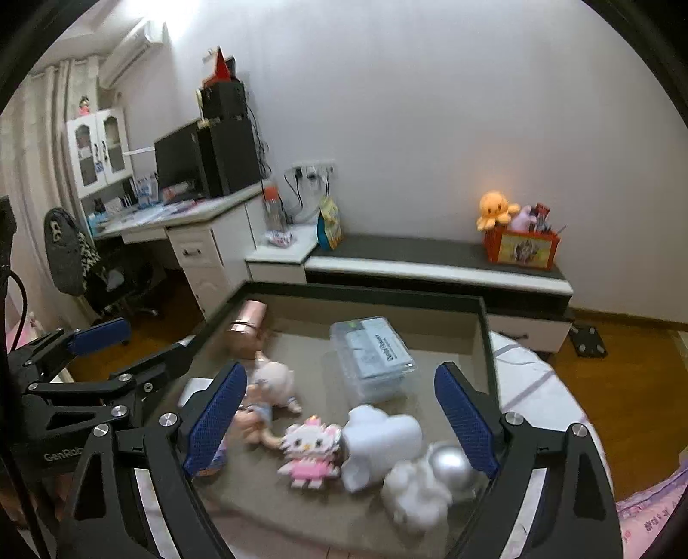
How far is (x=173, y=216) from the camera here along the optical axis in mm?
986

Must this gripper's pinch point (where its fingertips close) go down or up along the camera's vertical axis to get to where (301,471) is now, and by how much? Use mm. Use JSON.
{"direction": "down", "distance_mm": 85}

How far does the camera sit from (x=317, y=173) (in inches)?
47.66

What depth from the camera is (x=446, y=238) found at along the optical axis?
1.206 meters

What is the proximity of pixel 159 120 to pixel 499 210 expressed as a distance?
7.065ft

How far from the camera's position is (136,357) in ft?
4.109

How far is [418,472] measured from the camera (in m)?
0.121

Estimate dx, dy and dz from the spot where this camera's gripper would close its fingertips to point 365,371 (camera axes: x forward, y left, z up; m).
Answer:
(0.088, -0.022, -0.028)

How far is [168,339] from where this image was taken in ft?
4.516

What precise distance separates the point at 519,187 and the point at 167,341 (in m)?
2.077

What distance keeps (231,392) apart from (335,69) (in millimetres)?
1327

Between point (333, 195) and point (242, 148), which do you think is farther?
point (333, 195)

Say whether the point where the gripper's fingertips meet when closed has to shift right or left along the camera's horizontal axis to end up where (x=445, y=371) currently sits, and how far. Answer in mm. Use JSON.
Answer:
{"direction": "right", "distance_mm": 43}

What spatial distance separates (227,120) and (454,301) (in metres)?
1.220

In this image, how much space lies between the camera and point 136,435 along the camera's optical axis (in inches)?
2.32

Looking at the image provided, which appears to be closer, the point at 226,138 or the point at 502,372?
the point at 502,372

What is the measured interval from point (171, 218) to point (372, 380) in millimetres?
1149

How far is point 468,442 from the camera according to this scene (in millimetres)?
75

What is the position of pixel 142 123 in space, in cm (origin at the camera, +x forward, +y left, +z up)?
(129.1, 151.1, 132.2)

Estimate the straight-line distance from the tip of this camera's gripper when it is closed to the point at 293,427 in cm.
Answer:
9.7

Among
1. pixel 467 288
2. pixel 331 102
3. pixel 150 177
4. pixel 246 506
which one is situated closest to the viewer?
pixel 246 506

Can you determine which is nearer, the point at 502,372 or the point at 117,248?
the point at 502,372

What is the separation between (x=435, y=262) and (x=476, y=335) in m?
0.856

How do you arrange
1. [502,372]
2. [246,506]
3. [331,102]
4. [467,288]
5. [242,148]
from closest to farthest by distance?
[246,506]
[502,372]
[467,288]
[331,102]
[242,148]

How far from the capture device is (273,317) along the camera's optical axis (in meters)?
0.318

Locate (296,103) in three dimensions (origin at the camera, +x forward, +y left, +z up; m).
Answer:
(1.030, 0.201, 0.924)

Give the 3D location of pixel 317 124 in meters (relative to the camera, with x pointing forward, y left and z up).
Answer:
(1.074, 0.101, 0.808)
